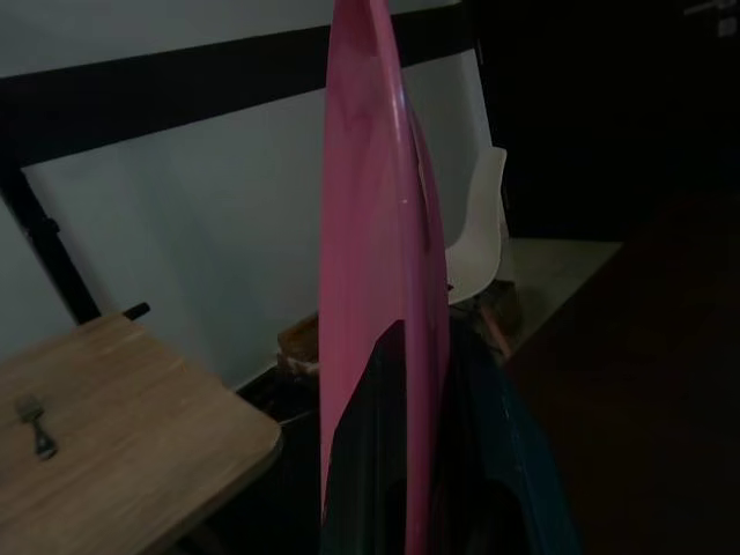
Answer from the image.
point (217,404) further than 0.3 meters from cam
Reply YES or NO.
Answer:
YES
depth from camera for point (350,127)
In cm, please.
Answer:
16.7 centimeters
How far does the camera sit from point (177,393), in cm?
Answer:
50.0 centimeters
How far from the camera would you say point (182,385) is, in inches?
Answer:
20.3 inches
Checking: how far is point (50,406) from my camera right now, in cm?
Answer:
59.1 centimeters
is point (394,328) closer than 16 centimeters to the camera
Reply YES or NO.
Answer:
YES
